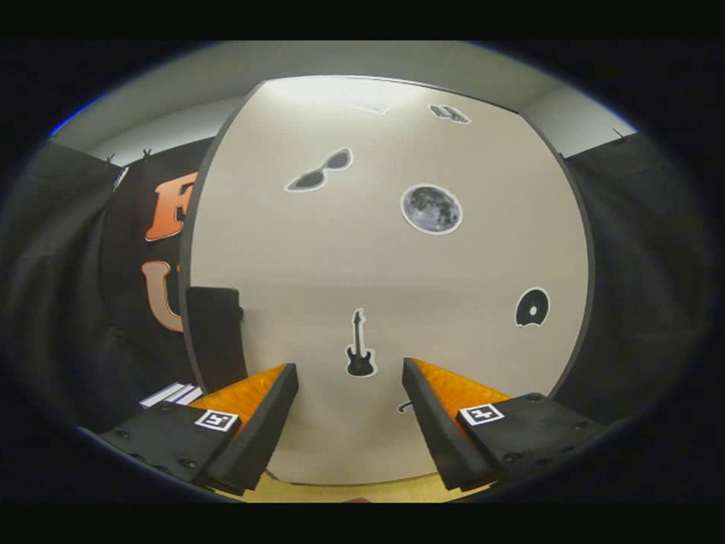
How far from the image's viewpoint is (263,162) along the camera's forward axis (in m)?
0.163

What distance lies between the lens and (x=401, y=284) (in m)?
0.172

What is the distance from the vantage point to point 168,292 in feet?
2.066

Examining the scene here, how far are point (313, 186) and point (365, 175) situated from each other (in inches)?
1.59

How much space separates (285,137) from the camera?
0.557ft

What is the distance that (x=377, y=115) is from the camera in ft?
0.607

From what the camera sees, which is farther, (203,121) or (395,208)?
(203,121)

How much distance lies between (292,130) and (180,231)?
0.711 metres

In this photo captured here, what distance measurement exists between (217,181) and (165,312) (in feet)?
2.517

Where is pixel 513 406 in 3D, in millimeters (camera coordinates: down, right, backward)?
(61, 64, -72)

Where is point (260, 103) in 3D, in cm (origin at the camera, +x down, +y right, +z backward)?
(-19.5, -9.6, -17.5)

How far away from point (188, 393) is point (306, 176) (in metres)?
0.576

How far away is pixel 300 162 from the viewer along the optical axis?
0.168 meters

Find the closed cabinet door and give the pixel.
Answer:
[385,258]

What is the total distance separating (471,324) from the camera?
178mm

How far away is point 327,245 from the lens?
16.5 cm

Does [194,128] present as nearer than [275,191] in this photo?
No

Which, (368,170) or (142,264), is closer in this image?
(368,170)
